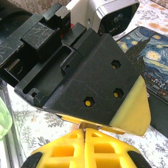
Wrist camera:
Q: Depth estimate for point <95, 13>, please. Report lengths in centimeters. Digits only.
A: 11.9
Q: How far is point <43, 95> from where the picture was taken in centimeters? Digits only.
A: 7.6
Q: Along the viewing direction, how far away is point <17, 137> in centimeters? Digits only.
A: 26.6
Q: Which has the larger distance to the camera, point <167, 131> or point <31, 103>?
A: point <167, 131>
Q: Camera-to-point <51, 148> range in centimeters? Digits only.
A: 6.7
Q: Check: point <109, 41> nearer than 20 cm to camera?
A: Yes
